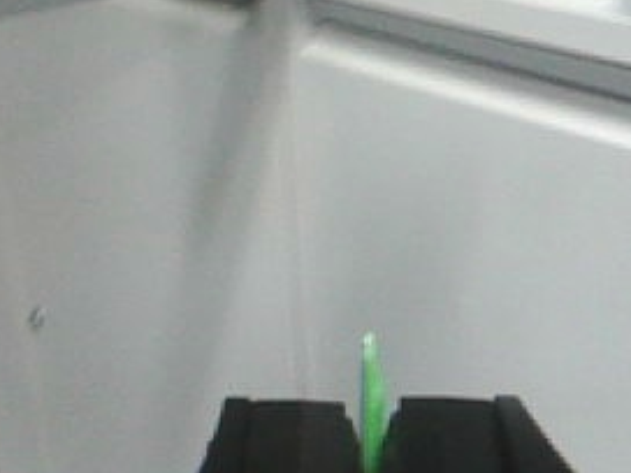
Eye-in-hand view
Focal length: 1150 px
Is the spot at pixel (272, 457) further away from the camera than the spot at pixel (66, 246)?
nope
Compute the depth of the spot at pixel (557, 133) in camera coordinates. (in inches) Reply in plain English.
The depth of the spot at pixel (557, 133) is 25.6 inches.
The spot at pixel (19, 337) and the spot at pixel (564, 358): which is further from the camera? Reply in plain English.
Of the pair the spot at pixel (19, 337) and the spot at pixel (564, 358), the one farther out is the spot at pixel (19, 337).
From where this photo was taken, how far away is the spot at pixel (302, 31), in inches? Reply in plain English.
The z-distance from the camera to the spot at pixel (302, 31) is 31.1 inches.
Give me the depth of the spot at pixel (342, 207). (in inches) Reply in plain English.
Relative to the camera, the spot at pixel (342, 207) sits at a depth of 32.1 inches.
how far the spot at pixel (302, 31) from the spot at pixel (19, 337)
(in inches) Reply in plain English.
The vector from the spot at pixel (302, 31) to the spot at pixel (19, 337) has a length of 26.2 inches.
